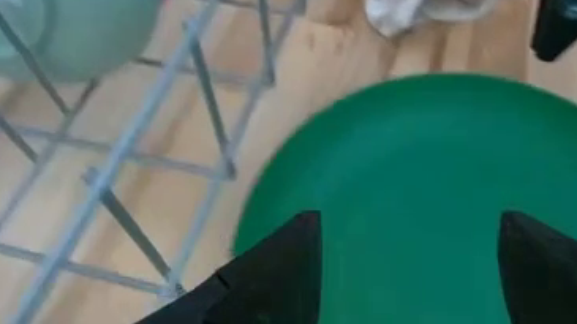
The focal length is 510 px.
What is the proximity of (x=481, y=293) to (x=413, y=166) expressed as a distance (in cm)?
8.4

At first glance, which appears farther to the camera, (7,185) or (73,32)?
(7,185)

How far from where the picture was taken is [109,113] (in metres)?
0.366

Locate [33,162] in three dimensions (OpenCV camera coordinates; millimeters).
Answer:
(-159, 0, 343)

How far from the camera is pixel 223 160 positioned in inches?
13.31

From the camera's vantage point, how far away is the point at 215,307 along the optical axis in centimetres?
6.7

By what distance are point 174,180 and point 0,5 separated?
0.133 m

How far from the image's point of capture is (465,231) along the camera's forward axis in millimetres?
289

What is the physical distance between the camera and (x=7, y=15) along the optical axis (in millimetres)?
260

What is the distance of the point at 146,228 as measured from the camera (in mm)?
318

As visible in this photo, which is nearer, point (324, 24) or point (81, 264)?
point (81, 264)

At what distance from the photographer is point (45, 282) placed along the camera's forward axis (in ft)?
0.459

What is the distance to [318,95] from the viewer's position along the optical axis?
0.363 meters

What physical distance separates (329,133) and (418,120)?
0.191 ft

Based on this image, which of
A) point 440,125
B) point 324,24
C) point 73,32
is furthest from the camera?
point 324,24

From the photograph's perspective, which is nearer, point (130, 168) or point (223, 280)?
point (223, 280)

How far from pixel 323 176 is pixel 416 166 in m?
0.058

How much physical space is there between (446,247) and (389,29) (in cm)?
17.4

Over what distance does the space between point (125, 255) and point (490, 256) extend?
0.210 metres

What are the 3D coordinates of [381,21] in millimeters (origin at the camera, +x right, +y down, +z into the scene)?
(71, -106, 378)

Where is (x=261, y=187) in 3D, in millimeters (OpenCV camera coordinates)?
(-14, 14, 293)

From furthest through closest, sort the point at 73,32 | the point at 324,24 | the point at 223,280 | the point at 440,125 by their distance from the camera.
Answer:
the point at 324,24
the point at 440,125
the point at 73,32
the point at 223,280

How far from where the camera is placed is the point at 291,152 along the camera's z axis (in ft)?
0.991
